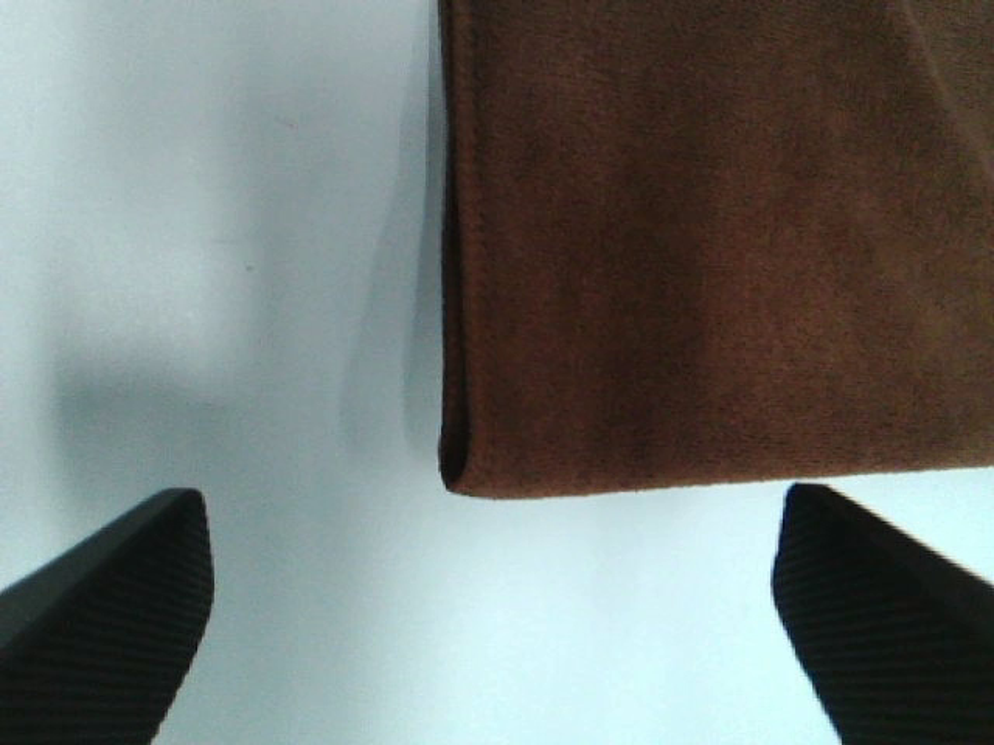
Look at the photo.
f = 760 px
the towel at (699, 233) from gripper fingertips (centimetres) = 10.2
